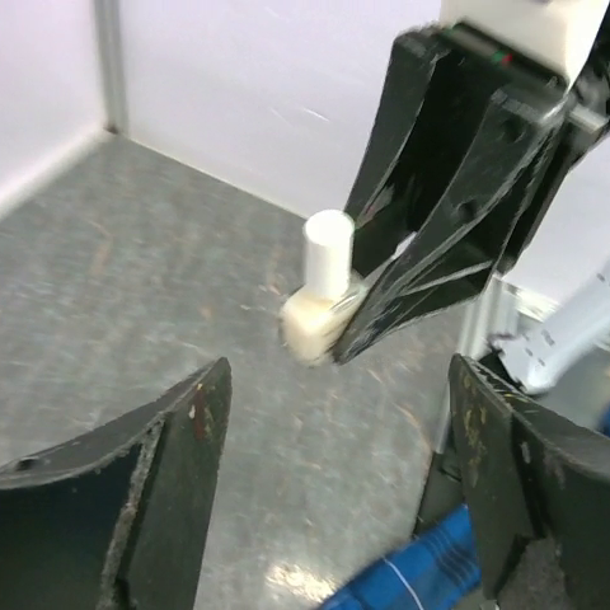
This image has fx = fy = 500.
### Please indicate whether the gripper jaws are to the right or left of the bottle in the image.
right

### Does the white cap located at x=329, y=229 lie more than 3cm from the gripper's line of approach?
nope

